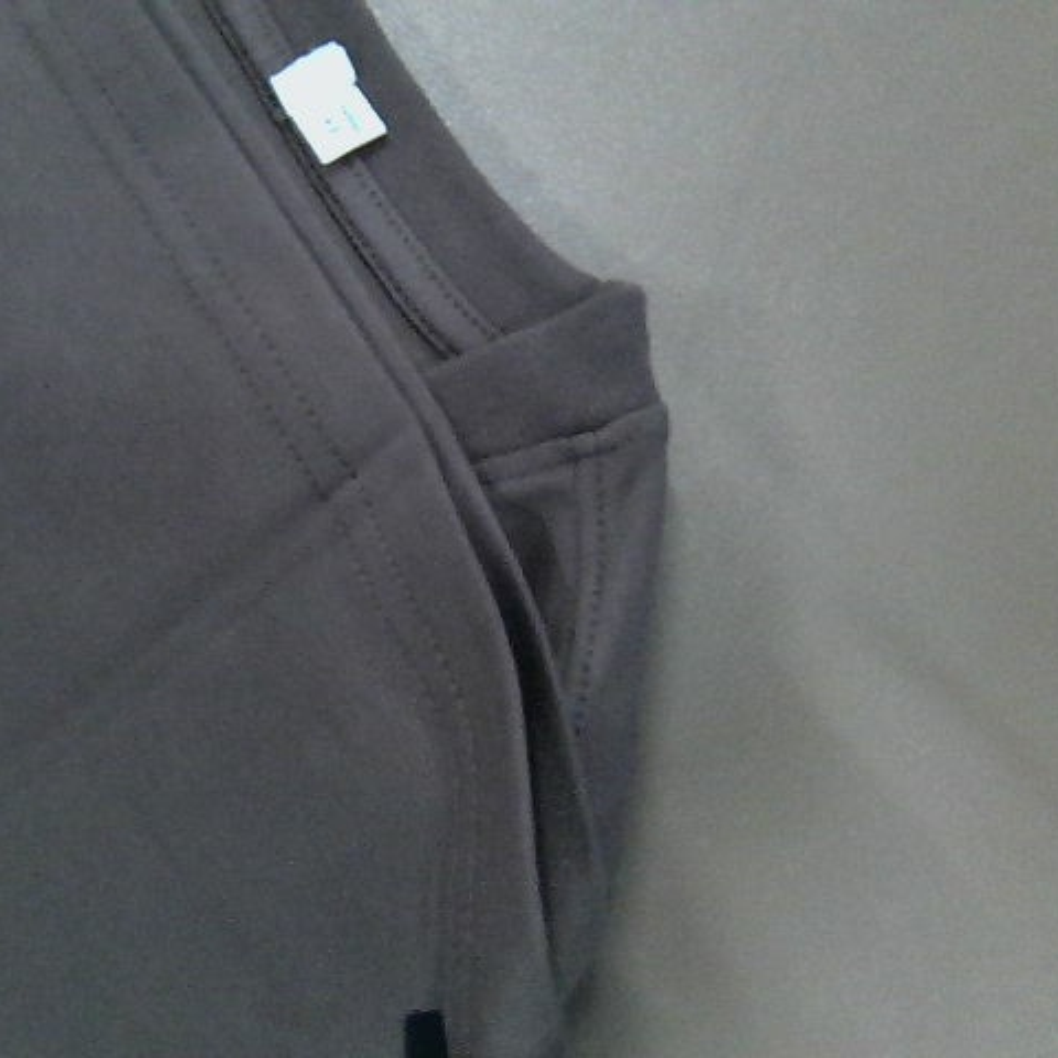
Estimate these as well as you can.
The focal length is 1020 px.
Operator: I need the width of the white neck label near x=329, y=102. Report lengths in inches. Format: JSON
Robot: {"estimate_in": 0.5}
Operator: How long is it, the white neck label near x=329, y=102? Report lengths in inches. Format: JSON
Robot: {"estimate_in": 0.8}
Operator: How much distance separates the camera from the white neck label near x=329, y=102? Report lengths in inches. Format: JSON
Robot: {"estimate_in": 6.8}
